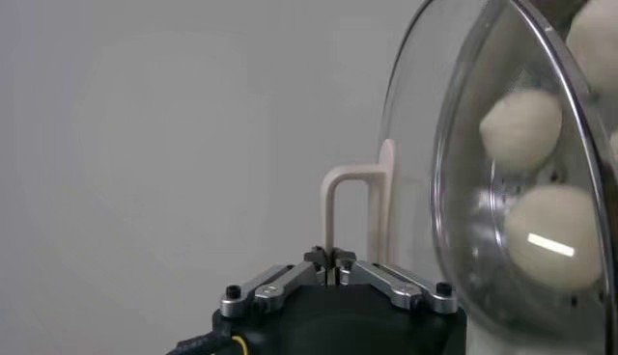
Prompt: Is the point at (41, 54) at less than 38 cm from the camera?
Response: no

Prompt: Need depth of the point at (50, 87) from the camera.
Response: 52.6 cm

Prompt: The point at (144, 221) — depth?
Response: 57.5 cm

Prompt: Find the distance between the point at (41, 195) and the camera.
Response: 56.4 cm

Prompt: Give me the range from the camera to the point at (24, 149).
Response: 54.5 cm

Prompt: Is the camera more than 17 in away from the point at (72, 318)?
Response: yes

